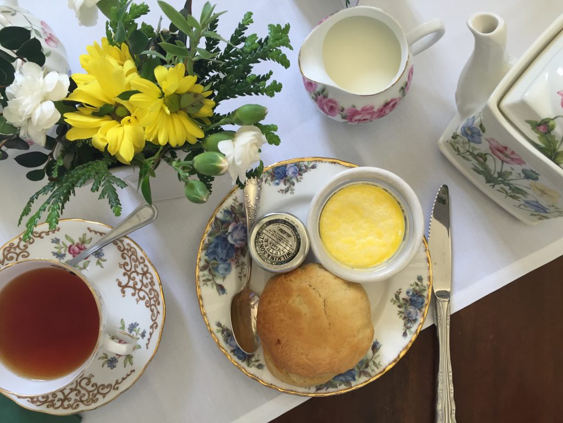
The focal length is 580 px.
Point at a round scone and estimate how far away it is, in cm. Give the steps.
Pixel: (313, 325)
Edge pixels: (297, 384), (327, 271)
Span in pixels = √((327 − 297)² + (384 − 271)²) = 117 px
Real span ≈ 8.6 cm
Distance = focal length × real span ÷ span in pixels = 580 × 8.6 ÷ 117 = 42.6 cm
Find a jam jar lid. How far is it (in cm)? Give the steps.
Pixel: (279, 242)
Edge pixels: (267, 213), (289, 270)
Span in pixels = √((289 − 267)² + (270 − 213)²) = 61 px
Real span ≈ 4.5 cm
Distance = focal length × real span ÷ span in pixels = 580 × 4.5 ÷ 61 = 42.8 cm
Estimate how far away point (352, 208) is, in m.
0.437
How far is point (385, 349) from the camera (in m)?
0.438
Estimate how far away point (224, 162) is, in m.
0.291
